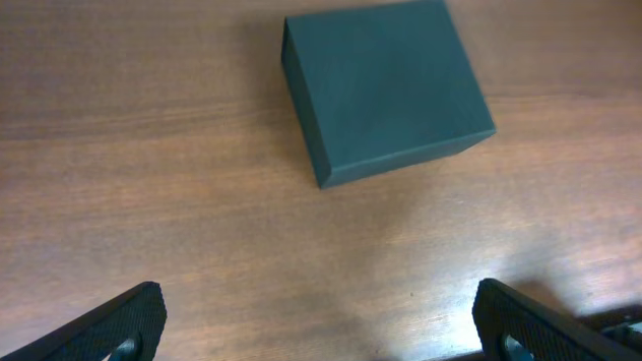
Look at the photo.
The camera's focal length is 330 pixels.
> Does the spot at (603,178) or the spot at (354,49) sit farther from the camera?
spot at (603,178)
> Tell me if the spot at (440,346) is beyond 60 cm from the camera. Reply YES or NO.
NO
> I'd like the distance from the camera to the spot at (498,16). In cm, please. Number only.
52.3
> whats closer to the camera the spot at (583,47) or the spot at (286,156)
spot at (286,156)
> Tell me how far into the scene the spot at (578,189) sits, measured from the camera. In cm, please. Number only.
47.6
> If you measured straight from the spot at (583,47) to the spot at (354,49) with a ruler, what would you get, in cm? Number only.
44.4
